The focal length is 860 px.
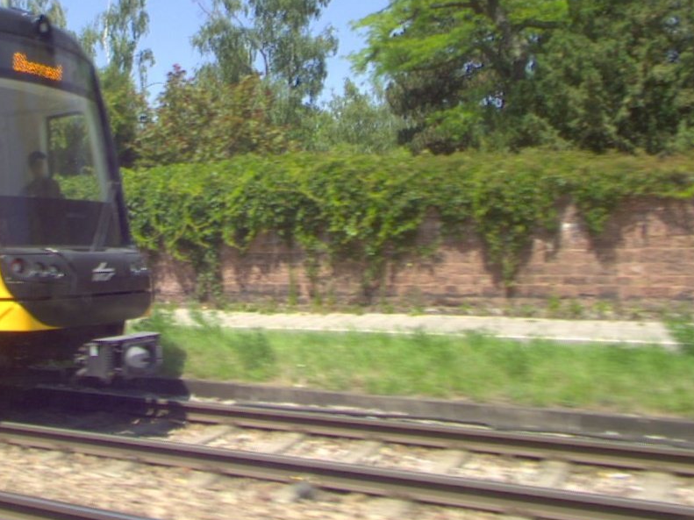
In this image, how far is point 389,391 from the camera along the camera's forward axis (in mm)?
7968

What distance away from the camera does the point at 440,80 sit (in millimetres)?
47364

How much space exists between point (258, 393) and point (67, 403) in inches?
73.8

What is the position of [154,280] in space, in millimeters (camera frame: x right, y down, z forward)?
(-1598, 167, 7038)

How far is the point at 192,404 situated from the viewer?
7.55 metres

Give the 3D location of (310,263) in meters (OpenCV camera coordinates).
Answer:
(-0.69, 0.06, 15.52)

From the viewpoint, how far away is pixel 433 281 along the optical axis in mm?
15044

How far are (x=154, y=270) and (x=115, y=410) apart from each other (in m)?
1.51

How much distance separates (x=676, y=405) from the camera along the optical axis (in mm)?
7382

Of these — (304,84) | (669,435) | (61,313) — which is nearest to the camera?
(61,313)

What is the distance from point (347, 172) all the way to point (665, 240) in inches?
190

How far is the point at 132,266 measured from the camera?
679 cm

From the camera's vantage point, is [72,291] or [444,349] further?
[444,349]

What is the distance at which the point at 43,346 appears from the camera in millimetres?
7172

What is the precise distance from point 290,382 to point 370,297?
23.5 ft

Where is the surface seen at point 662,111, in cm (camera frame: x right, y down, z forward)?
(795, -372, 2477)

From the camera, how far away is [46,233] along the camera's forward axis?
20.6ft

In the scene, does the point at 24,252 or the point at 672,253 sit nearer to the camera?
the point at 24,252

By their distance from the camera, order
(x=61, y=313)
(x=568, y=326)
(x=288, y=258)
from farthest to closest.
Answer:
(x=288, y=258) → (x=568, y=326) → (x=61, y=313)

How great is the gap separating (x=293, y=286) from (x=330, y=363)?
691 centimetres

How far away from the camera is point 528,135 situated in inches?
1054

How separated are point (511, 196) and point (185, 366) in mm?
8589

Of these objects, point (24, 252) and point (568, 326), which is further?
point (568, 326)
